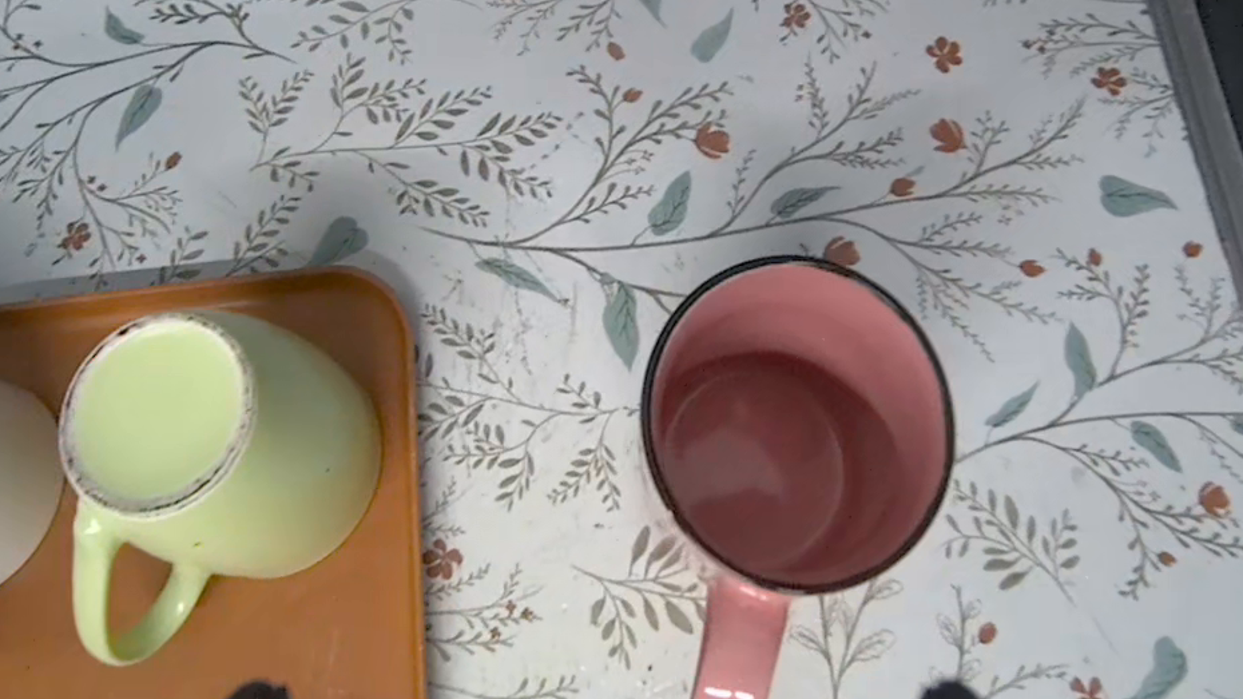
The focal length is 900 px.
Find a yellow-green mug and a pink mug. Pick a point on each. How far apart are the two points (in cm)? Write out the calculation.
Yellow-green mug: at (221, 452), depth ≈ 26.0 cm
Pink mug: at (801, 429), depth ≈ 35.4 cm
Difference in the image plane ≈ 18.8 cm
Depth difference = 35.4 - 26.0 = 9.4 cm
Straight-line distance = √(difference in the image plane² + depth difference²) = √(18.8² + 9.4²) = 21.0 cm
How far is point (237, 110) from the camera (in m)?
0.421
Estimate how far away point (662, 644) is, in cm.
33.7
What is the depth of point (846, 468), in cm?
34.2
